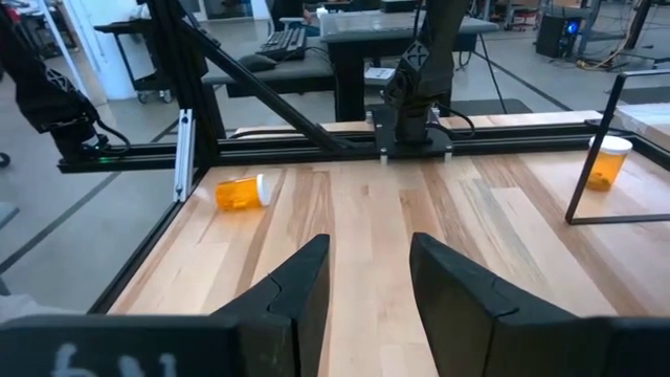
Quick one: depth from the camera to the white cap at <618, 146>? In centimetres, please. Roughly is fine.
44 cm.
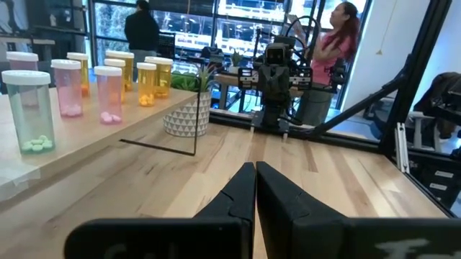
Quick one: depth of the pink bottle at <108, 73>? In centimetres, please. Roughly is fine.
24 cm.
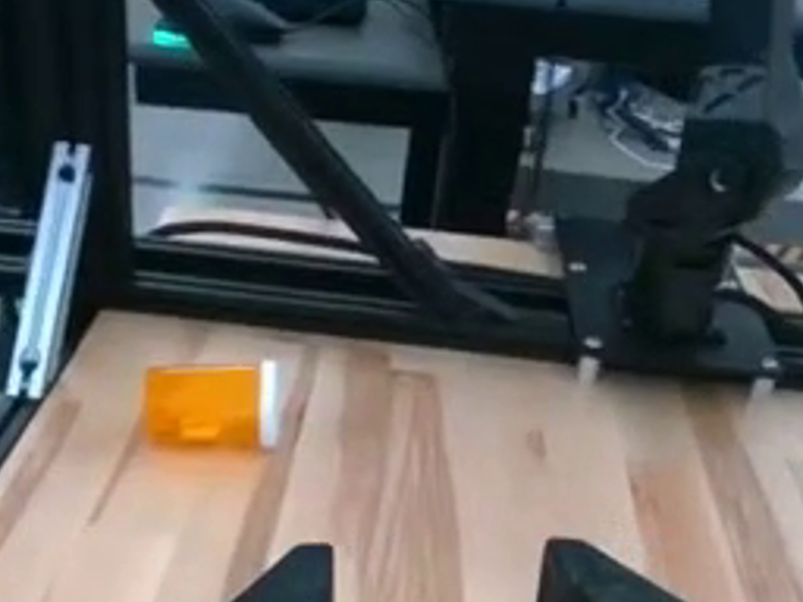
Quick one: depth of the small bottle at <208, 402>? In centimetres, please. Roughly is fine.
52 cm.
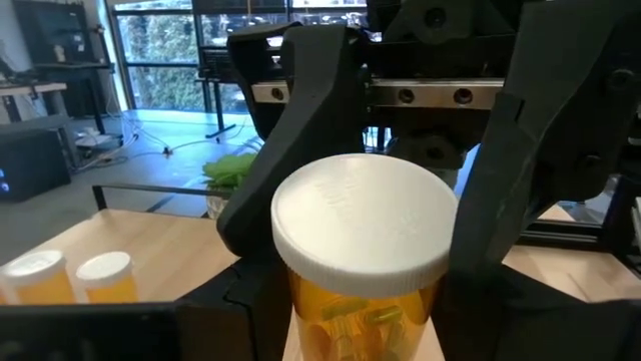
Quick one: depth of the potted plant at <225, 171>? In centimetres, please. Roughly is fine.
48 cm.
